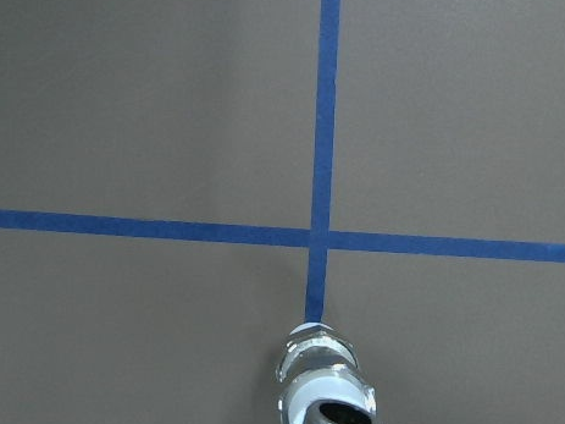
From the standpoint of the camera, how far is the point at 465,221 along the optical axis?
11.94 inches

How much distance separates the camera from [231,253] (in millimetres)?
304

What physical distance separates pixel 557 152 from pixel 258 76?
6.41 inches

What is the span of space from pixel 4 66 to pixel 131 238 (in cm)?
11.3

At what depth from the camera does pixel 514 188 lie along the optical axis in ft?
0.990

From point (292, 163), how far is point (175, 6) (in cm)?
10.2

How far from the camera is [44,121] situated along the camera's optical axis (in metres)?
0.298

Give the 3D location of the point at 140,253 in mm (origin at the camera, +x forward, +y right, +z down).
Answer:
(304, -77, 23)

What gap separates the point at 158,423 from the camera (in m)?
0.312

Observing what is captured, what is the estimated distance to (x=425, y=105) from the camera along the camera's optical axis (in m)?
0.298

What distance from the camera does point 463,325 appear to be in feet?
1.011

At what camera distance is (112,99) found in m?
0.297

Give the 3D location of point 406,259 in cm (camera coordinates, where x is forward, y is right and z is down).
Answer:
(30.5, 6.7, 2.6)

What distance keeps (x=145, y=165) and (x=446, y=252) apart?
16.8cm
